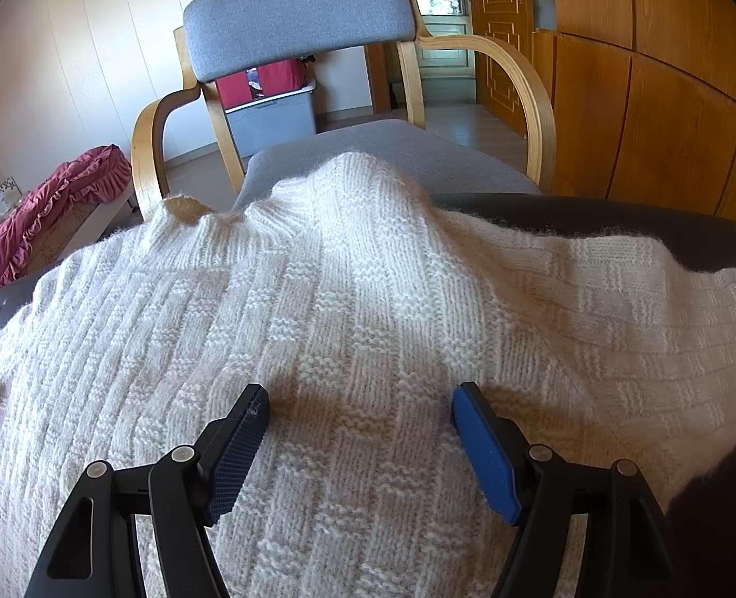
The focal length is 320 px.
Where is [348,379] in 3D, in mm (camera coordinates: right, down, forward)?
(-7, 31, 122)

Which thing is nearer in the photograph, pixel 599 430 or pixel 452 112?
pixel 599 430

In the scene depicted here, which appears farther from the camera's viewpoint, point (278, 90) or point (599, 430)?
point (278, 90)

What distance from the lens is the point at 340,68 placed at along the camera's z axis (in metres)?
1.764

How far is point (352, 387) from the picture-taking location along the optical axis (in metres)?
0.120

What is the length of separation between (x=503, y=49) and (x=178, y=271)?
0.475 meters

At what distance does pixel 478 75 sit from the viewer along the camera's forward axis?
75.24 inches

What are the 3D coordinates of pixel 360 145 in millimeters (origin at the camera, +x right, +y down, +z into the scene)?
(-11, -262, 511)

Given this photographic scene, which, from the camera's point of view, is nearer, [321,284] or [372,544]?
[372,544]

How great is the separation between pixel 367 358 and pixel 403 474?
48 mm

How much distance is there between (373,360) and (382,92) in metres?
2.340

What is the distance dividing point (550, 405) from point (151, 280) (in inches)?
8.94

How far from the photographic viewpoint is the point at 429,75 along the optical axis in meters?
2.522

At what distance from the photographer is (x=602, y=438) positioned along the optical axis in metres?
0.098

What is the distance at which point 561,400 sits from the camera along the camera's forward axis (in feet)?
0.356

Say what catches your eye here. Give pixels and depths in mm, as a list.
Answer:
- cream sweater (364, 322): 139 mm

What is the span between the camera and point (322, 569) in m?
0.078

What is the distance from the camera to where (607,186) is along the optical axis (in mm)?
771
